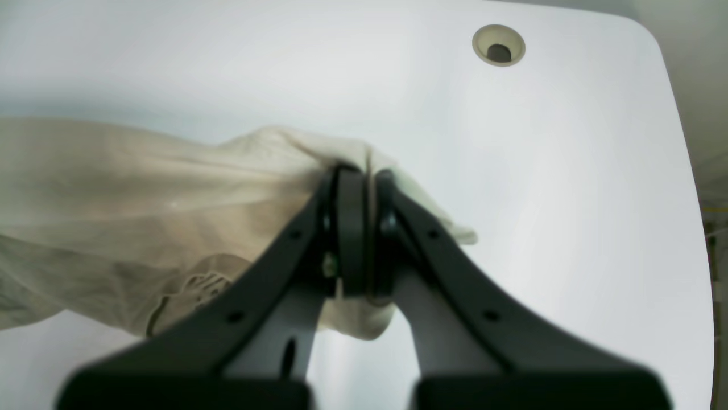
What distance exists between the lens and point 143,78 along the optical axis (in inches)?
13.57

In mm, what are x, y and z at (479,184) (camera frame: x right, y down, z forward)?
(120, -22, 328)

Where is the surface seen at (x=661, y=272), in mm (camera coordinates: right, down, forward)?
(298, 67, 310)

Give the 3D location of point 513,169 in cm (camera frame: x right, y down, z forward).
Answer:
(16.0, -3.9, 33.6)

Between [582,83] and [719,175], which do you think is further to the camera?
[719,175]

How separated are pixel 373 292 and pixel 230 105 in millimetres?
313

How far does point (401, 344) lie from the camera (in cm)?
27.6

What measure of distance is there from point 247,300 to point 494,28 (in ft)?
1.493

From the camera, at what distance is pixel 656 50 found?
1.313 feet

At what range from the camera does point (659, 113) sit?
370 mm

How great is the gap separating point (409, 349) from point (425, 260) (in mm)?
232

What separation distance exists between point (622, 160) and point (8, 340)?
0.618 metres

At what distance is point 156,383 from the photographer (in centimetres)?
3.6

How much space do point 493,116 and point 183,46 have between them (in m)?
0.367

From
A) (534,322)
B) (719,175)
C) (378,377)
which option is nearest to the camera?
(534,322)

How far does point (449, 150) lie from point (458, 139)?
0.057 ft

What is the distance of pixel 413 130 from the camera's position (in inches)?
13.53

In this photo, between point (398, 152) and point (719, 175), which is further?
point (719, 175)

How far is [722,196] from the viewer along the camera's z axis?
1.022 metres

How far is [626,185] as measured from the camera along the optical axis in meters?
0.337

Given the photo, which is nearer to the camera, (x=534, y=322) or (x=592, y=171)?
(x=534, y=322)

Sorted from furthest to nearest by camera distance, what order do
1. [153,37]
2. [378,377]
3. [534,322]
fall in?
[153,37]
[378,377]
[534,322]

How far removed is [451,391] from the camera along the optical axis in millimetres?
36
